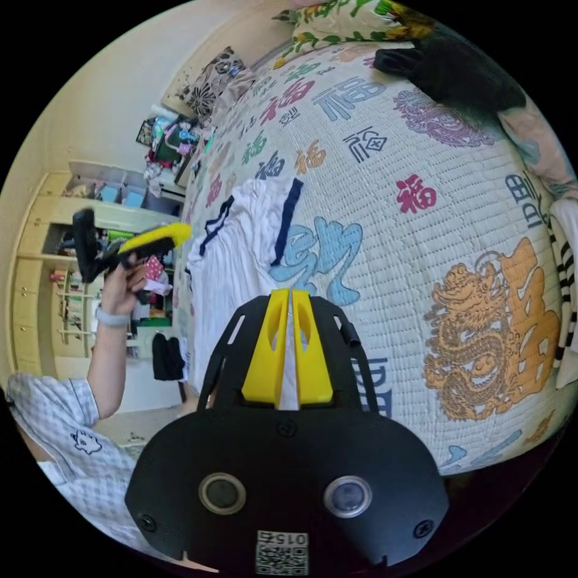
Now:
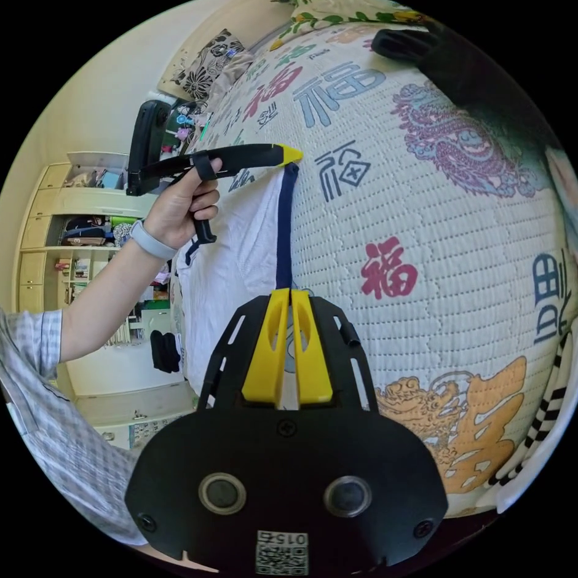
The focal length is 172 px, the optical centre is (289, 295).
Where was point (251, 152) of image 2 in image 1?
moved
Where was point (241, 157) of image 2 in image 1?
moved
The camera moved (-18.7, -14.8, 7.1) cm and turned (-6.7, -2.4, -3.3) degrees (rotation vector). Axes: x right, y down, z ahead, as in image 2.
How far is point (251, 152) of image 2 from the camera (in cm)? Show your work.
Same point in image 1: it moved, so can't triangulate
Depth by eye ≈ 15.6 cm
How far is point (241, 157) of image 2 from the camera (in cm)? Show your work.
Same point in image 1: it moved, so can't triangulate
Depth by eye ≈ 15.7 cm
